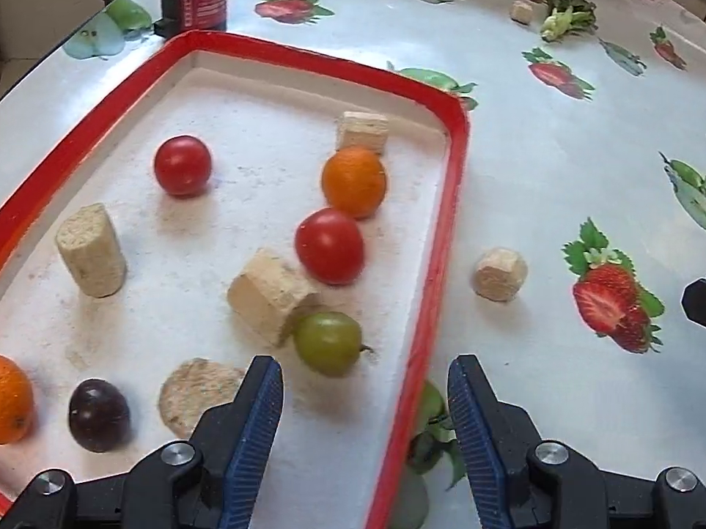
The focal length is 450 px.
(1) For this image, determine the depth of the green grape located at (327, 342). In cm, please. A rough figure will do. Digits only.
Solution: 17
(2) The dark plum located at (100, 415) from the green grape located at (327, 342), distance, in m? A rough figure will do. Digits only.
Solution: 0.09
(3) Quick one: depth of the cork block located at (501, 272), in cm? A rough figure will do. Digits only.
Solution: 21
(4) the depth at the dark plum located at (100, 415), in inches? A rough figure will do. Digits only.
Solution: 5
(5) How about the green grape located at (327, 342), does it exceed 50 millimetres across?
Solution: Nope.
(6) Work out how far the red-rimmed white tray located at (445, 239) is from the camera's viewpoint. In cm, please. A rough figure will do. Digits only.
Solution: 21
